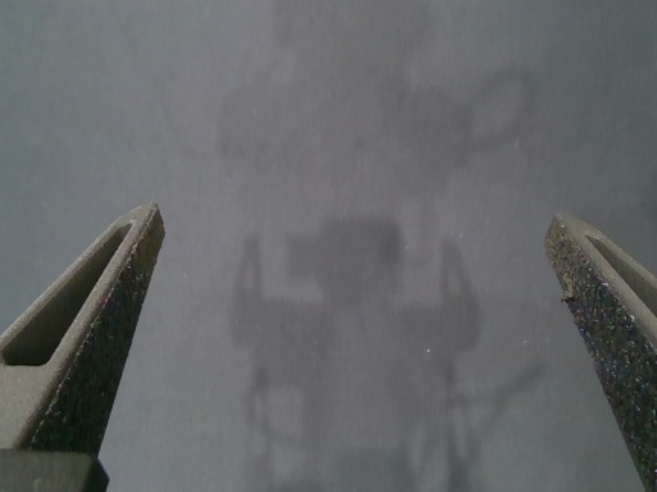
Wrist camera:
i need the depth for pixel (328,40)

About 271 millimetres.

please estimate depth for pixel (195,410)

285 millimetres from the camera.

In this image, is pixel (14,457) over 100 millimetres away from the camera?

no

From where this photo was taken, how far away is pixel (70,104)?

277 millimetres, roughly.

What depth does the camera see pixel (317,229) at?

Somewhere near 277 millimetres.

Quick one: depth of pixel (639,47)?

Roughly 264 millimetres from the viewpoint.

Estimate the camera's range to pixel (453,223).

Depth: 273 millimetres.

